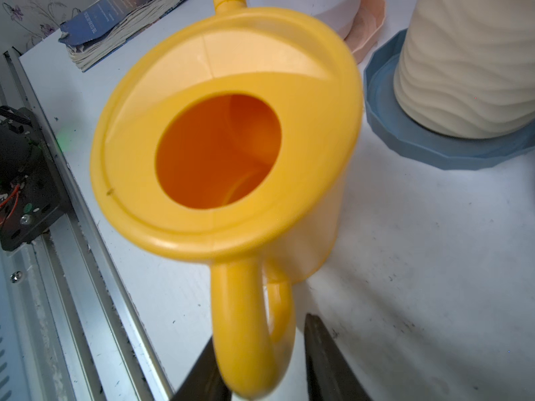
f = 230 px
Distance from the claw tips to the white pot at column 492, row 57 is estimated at 166 millimeters.
